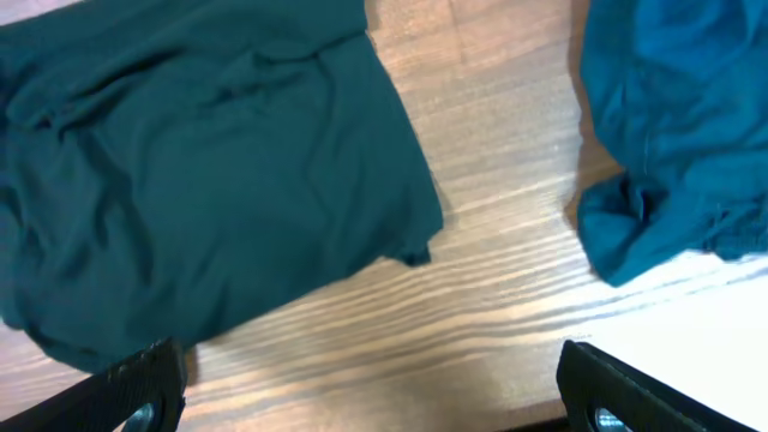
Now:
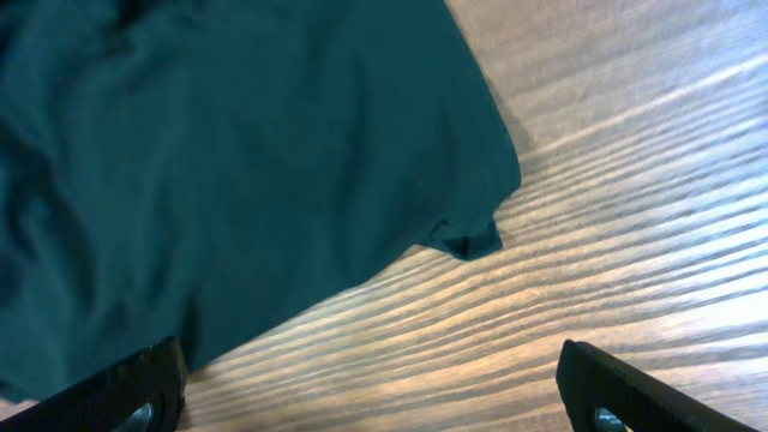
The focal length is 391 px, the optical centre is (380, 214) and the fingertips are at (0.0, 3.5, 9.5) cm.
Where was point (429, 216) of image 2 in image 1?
[392, 240]
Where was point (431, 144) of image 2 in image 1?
[397, 200]
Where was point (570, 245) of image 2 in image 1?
[468, 263]
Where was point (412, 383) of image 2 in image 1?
[369, 346]
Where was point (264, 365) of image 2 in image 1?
[269, 334]
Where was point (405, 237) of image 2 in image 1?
[378, 249]
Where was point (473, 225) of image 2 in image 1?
[417, 247]
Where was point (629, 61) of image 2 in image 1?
[502, 172]
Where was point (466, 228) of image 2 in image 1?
[413, 249]
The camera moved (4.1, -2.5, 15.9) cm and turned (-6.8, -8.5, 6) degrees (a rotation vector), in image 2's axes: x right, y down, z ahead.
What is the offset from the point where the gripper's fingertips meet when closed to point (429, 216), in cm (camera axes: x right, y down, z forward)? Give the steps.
Same point in image 1: (392, 240)
Lens distortion: small
Without the rotation = (392, 240) rotated by (6.8, 8.5, -6) degrees = (451, 189)
Parallax in y = 189 − 216 = -27 px
Pixels from centre = 189 − 214 = -25 px
Depth = (focal length × move down − pixels from centre × move ahead) ÷ parallax = (391 × (-2.5) − (-25) × 15.9) ÷ (-27) = (-977.5 − (-397.5)) ÷ (-27) = -580 ÷ (-27) = 21.5 cm
Right of the camera = (x − centre x) × depth ÷ focal length = (429 − 380) × 21.5 ÷ 391 = 2.7 cm
Down from the camera = (y − centre y) × depth ÷ focal length = (216 − 214) × 21.5 ÷ 391 = 0.1 cm
Offset = (right, down, depth) − fingertips = (2.7, 0.1, 21.5) − (0.0, 3.5, 9.5) = (2.7, -3.4, 12.0) cm
Between the fingers? no
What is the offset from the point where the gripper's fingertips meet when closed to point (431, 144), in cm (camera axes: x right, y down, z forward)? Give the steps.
Same point in image 1: (397, 200)
Lens distortion: small
Without the rotation = (397, 200) rotated by (6.8, 8.5, -6) degrees = (452, 148)
Parallax in x = 452 − 431 = 21 px
Pixels from centre = 452 − 380 = 72 px
Depth = (focal length × move right − pixels from centre × move ahead) ÷ parallax = (391 × 4.1 − 72 × 15.9) ÷ 21 = (1603.1 − 1144.8) ÷ 21 = 458.3 ÷ 21 = 21.8 cm
Right of the camera = (x − centre x) × depth ÷ focal length = (431 − 380) × 21.8 ÷ 391 = 2.8 cm
Down from the camera = (y − centre y) × depth ÷ focal length = (144 − 214) × 21.8 ÷ 391 = -3.9 cm
Offset = (right, down, depth) − fingertips = (2.8, -3.9, 21.8) − (0.0, 3.5, 9.5) = (2.8, -7.4, 12.3) cm
Between the fingers? no
